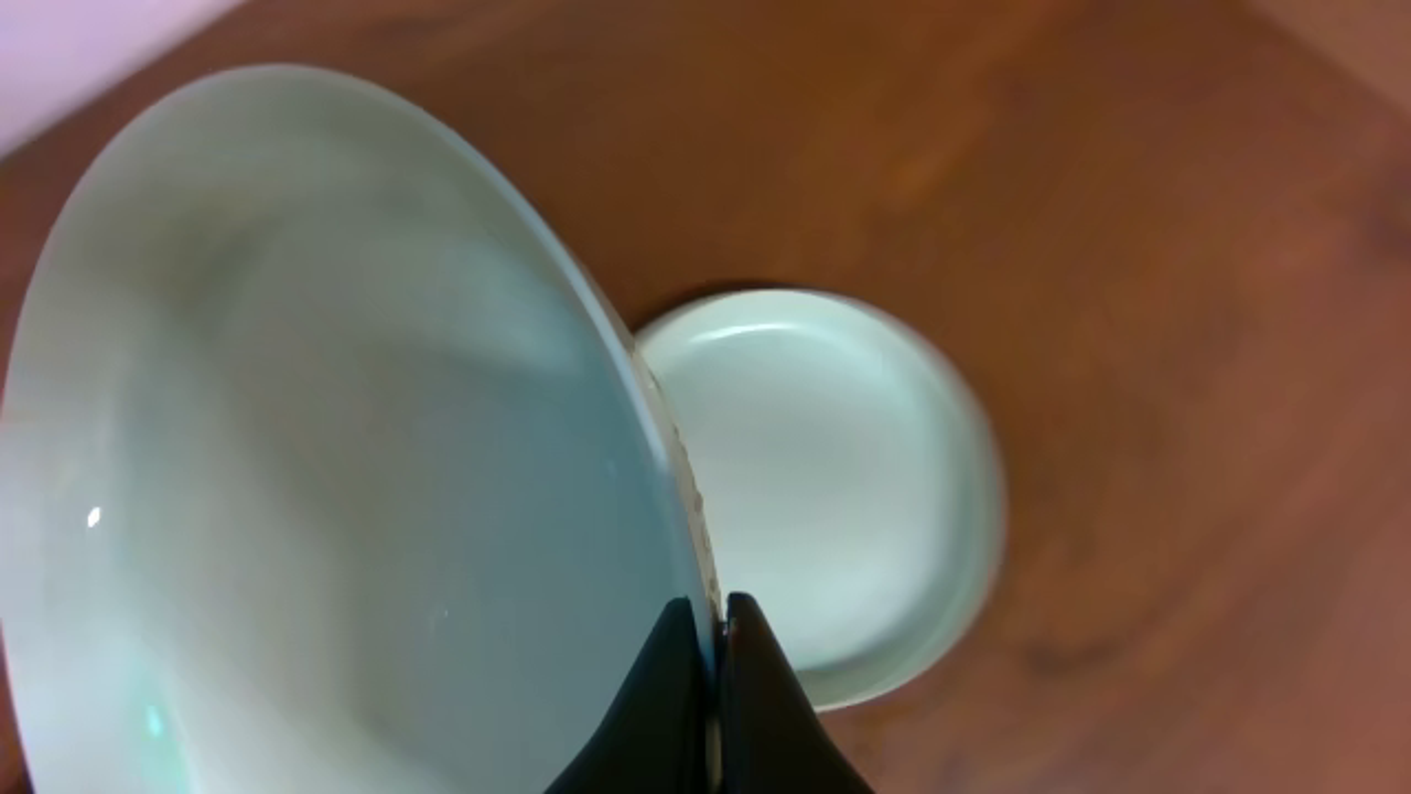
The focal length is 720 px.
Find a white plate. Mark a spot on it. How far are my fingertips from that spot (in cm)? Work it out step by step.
Where the fingertips would meet: pixel (697, 657), depth ≈ 9.5 cm
White plate: pixel (830, 420), depth ≈ 33.9 cm
Ahead = object depth − fingertip depth = 33.9 − 9.5 = 24.4 cm
Right of the fingertips ≈ 6.2 cm
Down from the fingertips ≈ -2.3 cm
Total distance = √(ahead² + right² + down²) = √(24.4² + 6.2² + (-2.3)²) = 25.3 cm
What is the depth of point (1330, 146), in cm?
40.3
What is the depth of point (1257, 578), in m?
0.333
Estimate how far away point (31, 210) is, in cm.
35.1
